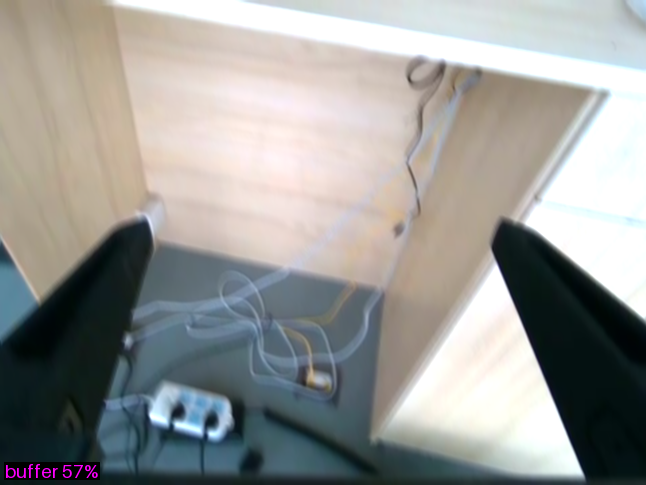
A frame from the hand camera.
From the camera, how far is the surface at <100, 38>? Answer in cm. It's roughly 86.2 cm from the lens.
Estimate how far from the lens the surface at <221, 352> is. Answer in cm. Its depth is about 121.1 cm.
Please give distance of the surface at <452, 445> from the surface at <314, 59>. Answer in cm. Roughly 87.9 cm.
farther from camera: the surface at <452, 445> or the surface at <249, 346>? The surface at <249, 346>.
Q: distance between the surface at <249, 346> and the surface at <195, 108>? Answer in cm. I get 63.3 cm.
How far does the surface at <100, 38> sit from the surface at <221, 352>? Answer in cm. It comes to 79.7 cm.
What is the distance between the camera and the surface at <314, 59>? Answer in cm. I'd say 91.6 cm.
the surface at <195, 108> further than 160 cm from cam No
